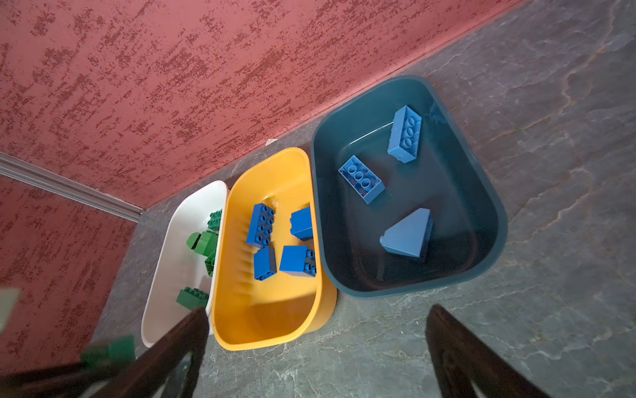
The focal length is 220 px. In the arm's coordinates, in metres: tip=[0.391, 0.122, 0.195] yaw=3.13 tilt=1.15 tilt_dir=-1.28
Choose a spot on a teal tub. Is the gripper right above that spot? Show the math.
Teal tub: pixel (396, 289)
Spot straight below the gripper: (411, 338)
Offset right in the picture ≈ 0.010 m (measured parallel to the ground, though from here the point appears left of the landing spot)
Offset up in the picture ≈ 0.031 m
Picture right, in the arm's axes = (cos(yaw), sin(yaw)) = (cos(3.13), sin(3.13)) = (-1.000, 0.012)
Picture up, in the arm's axes = (-sin(yaw), cos(yaw)) = (-0.012, -1.000)
Move = offset right * picture right + offset up * picture up = 0.010 * (-1.000, 0.012) + 0.031 * (-0.012, -1.000) = (-0.010, -0.031) m
Target = tip + move = (0.391, 0.122) + (-0.010, -0.031) = (0.381, 0.091) m
Distance to move = sqrt((-0.010)^2 + (-0.031)^2) = 0.033 m
Lined up (within 0.02 m)? 0.033 >= 0.02, so no
